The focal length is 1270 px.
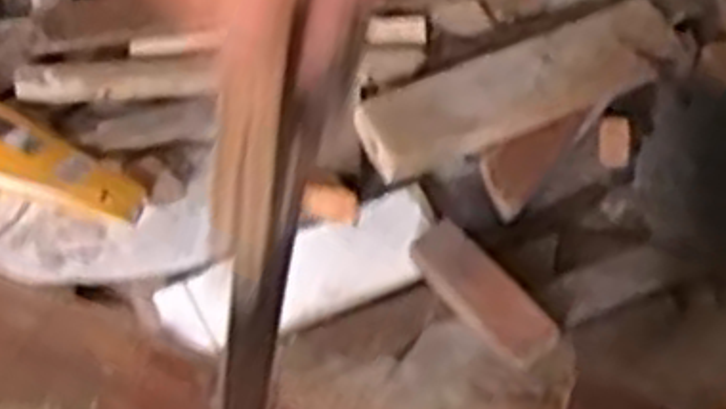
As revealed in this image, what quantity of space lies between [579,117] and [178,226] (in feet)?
0.883

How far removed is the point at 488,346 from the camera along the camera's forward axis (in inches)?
29.33

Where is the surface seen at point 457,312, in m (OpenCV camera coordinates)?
(0.056, 0.064, 0.752)

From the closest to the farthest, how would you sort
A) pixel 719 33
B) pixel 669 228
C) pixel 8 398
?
1. pixel 8 398
2. pixel 669 228
3. pixel 719 33

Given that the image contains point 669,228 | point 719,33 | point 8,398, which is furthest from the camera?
point 719,33

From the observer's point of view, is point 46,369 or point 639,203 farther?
point 639,203

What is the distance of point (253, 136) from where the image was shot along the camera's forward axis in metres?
0.362

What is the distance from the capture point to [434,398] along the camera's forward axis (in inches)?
29.46

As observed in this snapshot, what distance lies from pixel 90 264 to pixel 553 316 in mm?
283

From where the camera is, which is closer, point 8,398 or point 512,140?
point 8,398

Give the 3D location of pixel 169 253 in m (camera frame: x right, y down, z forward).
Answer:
(-0.120, 0.030, 0.788)

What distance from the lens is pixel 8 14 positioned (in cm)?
89.9

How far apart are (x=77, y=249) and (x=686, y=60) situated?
0.427m

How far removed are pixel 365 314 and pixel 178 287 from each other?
11.5cm

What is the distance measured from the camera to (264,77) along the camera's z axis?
1.138ft

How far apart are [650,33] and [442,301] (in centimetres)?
23.9

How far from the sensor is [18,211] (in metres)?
0.795

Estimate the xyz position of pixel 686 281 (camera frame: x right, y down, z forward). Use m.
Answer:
(0.200, 0.048, 0.788)

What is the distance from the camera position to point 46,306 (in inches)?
20.47

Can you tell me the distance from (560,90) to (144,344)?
404mm

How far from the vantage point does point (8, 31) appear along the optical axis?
0.869 metres

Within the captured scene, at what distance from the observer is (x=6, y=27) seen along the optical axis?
2.867ft

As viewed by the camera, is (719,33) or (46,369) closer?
(46,369)
